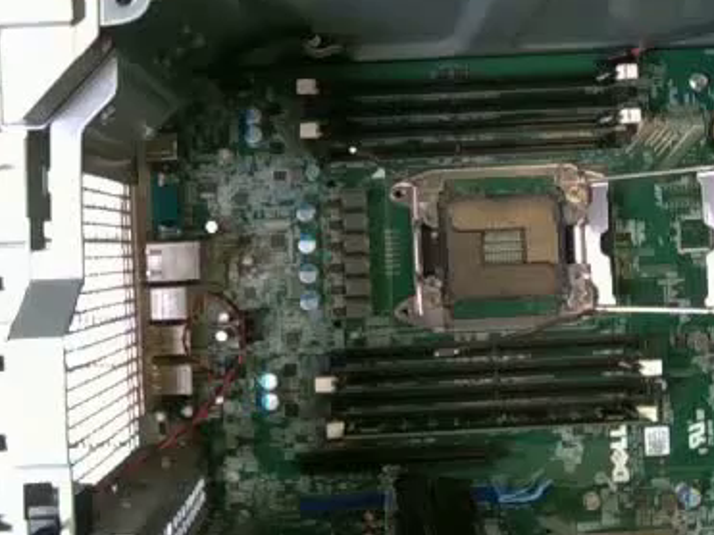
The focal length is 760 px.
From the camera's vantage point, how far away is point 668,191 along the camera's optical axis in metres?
0.360

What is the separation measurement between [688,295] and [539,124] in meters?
0.109

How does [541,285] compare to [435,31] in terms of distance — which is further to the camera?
[541,285]

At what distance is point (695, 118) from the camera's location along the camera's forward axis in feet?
1.175

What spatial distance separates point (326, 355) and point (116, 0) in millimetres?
192

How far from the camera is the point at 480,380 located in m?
0.357

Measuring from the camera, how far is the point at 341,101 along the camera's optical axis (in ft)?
1.158

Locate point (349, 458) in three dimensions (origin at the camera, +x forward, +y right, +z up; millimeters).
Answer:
(360, -4, -89)

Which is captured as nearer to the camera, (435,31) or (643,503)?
(435,31)

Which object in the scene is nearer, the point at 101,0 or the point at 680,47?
the point at 101,0

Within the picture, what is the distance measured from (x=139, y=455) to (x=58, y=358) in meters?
0.124

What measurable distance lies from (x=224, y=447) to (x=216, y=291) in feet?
0.242

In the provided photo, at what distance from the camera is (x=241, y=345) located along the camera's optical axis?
35.7 cm

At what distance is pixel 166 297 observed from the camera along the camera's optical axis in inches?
13.17

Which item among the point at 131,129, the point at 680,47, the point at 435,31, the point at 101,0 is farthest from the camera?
the point at 680,47

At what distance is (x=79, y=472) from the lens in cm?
22.3

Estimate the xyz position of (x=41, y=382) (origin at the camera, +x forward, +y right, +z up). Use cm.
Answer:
(21.1, -8.7, -3.1)

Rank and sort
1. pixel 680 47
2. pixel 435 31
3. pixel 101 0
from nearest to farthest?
pixel 101 0
pixel 435 31
pixel 680 47

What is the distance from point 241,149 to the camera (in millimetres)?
360

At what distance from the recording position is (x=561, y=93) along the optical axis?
35.4 cm

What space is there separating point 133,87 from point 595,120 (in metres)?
0.214

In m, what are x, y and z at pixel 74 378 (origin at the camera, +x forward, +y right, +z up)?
(0.220, -0.081, -0.032)

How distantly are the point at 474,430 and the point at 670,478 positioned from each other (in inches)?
3.85
